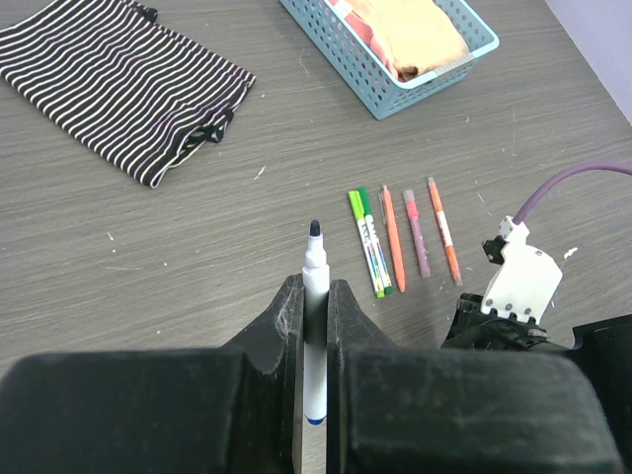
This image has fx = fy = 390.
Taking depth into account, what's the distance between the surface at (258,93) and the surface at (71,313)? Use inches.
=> About 13.9 in.
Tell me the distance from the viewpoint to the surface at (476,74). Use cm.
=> About 64.4 cm.
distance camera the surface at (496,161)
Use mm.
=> About 581 mm.
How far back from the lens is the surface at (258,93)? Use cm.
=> About 53.2 cm.
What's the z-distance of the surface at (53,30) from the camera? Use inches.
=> About 19.3 in.
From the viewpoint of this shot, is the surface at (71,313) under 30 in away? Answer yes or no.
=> Yes.
